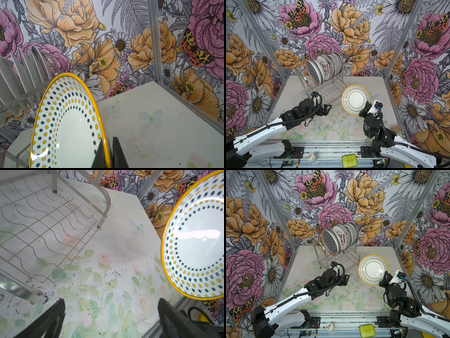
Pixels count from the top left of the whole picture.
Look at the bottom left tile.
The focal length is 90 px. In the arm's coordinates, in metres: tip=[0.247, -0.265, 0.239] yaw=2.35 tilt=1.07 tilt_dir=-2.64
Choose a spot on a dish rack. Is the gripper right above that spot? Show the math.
Dish rack: at (6, 284)
Going straight down, the gripper lands at: (75, 309)
Gap right in the image ≈ -0.113 m
Gap up in the image ≈ 0.024 m
Image right, in the arm's axes = (cos(yaw), sin(yaw)) = (cos(2.35), sin(2.35)) = (-0.703, 0.711)
Image up, in the arm's axes = (-sin(yaw), cos(yaw)) = (-0.711, -0.703)
Move = gap right × image right + gap up × image up = -0.113 × (-0.703, 0.711) + 0.024 × (-0.711, -0.703) = (0.062, -0.097) m
Target = tip + move = (0.247, -0.265) + (0.062, -0.097) = (0.309, -0.362) m
Length of the move = √(0.062² + (-0.097)²) = 0.115 m
Lined up (within 0.02 m)? 0.115 ≥ 0.02, so no
